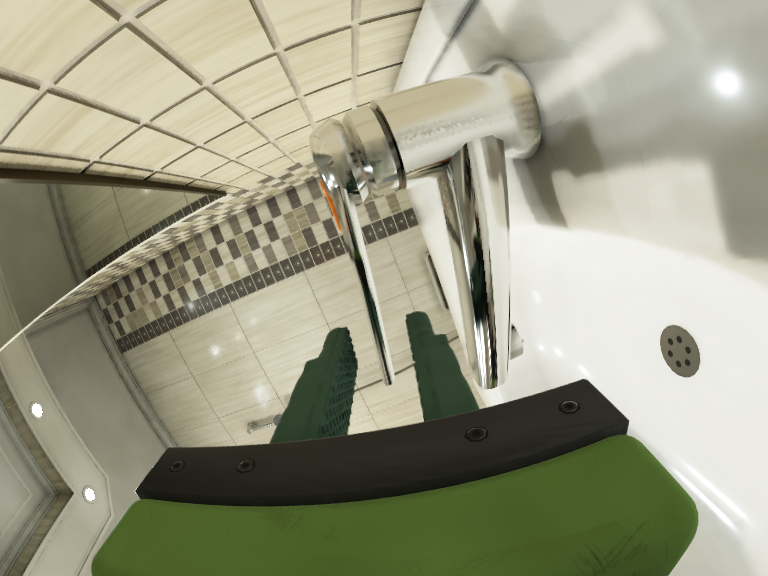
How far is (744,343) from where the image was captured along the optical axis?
143mm

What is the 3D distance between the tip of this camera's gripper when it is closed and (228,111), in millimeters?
217

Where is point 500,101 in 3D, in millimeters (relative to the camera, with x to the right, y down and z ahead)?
(53, -85, 136)

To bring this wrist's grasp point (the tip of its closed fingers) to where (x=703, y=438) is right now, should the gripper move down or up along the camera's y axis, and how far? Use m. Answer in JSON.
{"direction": "down", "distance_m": 0.109}

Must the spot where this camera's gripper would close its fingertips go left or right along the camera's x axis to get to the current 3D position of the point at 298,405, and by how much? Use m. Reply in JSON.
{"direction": "left", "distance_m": 0.027}

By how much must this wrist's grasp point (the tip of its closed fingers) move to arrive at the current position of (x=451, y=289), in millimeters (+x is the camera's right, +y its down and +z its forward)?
(108, -26, 354)

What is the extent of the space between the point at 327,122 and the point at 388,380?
12.9 cm

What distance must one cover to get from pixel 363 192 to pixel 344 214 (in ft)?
0.045

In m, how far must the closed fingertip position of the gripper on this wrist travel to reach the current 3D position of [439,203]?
0.257

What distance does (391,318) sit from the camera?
167.8cm

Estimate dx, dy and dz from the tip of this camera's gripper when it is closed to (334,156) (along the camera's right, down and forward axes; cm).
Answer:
(-2.0, -8.4, -4.5)

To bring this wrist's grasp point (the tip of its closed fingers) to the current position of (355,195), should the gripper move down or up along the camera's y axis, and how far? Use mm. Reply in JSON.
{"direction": "up", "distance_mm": 70}

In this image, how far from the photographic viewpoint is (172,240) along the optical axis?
1.309 metres

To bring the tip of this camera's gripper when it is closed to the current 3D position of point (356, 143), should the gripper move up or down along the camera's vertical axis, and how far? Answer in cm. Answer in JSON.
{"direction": "up", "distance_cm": 9.0}

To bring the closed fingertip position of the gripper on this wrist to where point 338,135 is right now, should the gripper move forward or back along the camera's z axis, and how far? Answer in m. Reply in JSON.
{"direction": "back", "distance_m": 0.046}

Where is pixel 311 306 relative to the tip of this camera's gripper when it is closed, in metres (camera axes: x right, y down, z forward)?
(-0.348, 0.061, 1.448)

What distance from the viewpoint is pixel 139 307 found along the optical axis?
154.9 centimetres

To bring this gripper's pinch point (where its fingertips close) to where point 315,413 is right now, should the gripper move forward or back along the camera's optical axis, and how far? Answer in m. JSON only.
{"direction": "back", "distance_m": 0.080}

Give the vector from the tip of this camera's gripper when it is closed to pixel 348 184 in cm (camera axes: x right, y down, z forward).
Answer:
(-1.4, -7.4, -3.8)
